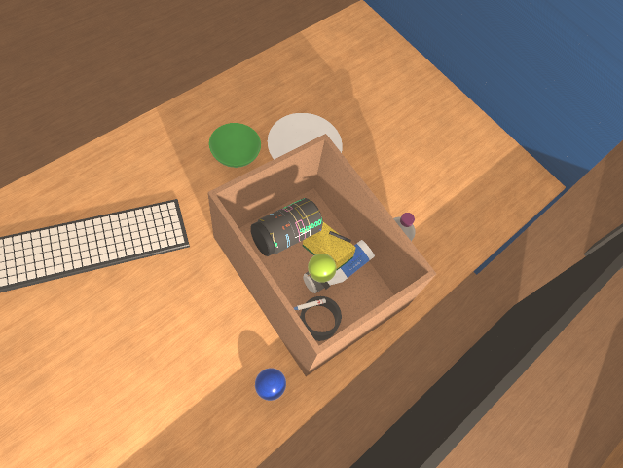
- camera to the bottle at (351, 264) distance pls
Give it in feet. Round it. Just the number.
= 4
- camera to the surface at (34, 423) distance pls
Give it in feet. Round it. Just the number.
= 4
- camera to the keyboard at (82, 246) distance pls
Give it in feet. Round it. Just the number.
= 4
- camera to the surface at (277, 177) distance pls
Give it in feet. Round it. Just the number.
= 4
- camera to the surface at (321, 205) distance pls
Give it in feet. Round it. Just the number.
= 4
